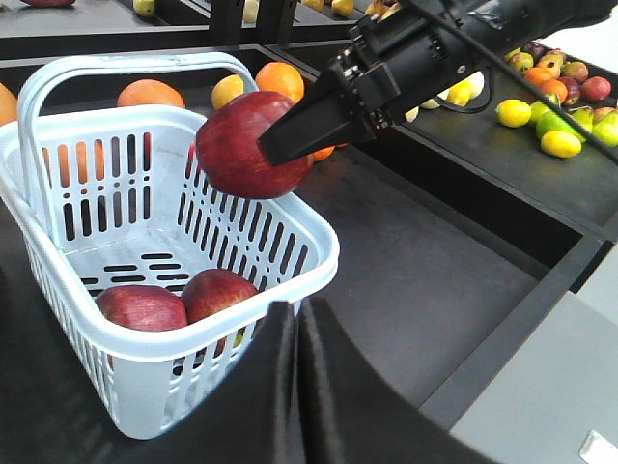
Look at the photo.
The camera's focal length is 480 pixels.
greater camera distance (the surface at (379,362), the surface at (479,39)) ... surface at (379,362)
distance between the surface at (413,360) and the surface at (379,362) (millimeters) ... 38
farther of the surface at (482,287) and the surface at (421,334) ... surface at (482,287)
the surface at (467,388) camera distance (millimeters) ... 393
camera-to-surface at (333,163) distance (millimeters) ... 790
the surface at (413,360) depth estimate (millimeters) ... 487
